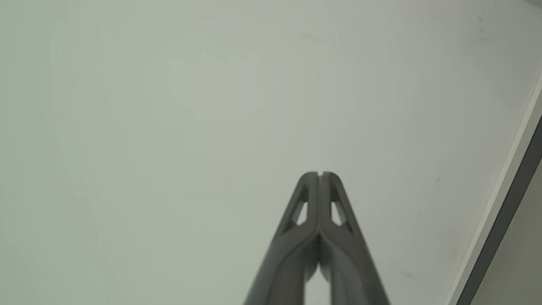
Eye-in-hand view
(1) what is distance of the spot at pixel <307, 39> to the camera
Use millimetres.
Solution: 519 millimetres
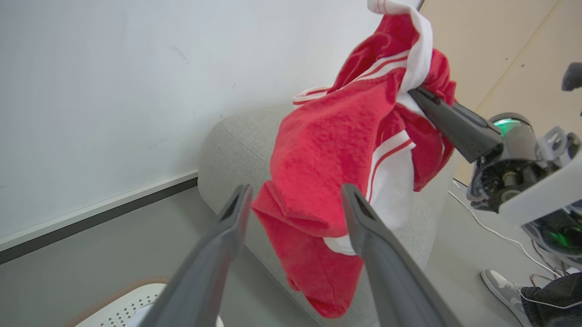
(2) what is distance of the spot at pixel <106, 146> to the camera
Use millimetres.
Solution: 486 millimetres
